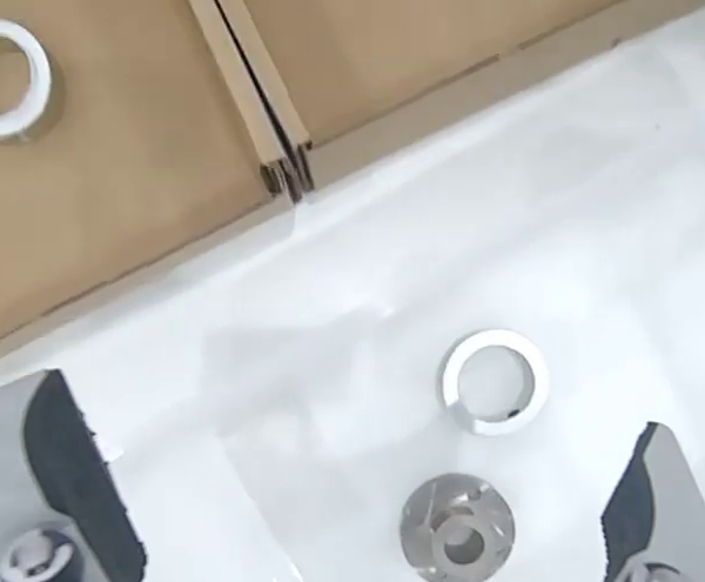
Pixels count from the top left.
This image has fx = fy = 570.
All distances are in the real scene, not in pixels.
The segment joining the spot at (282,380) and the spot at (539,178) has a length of 0.153 m.
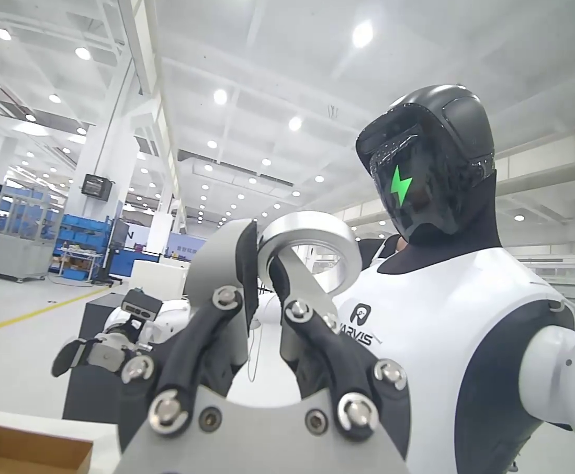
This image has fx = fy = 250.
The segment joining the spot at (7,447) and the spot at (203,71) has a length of 6.049 m.
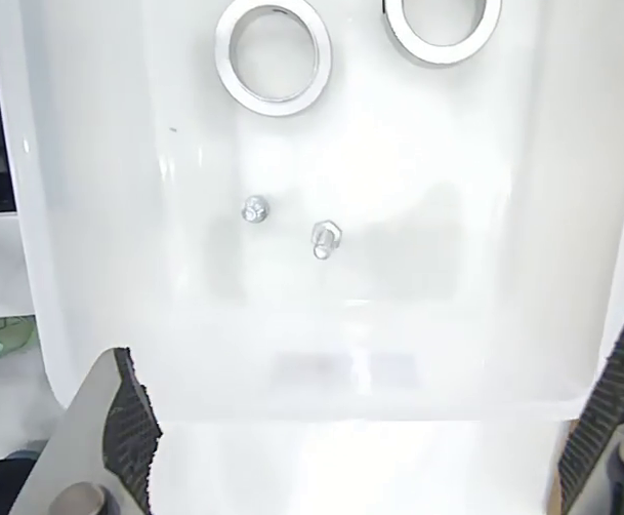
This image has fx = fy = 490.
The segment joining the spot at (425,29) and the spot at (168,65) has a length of 0.114 m.
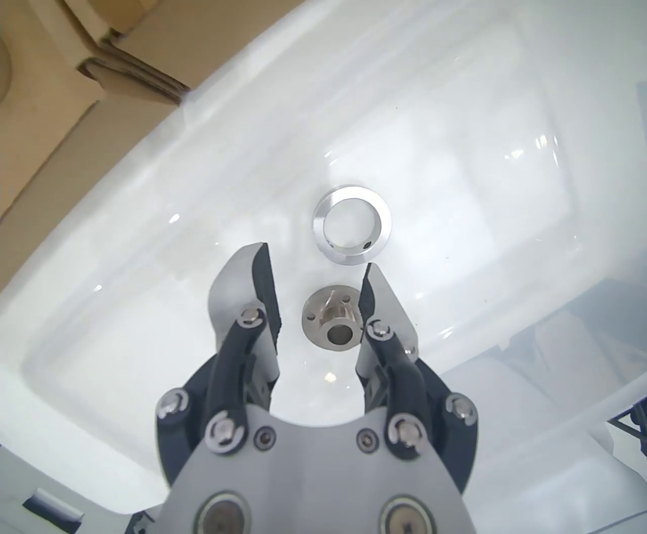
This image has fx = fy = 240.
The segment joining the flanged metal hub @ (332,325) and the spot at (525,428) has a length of 0.230 m.
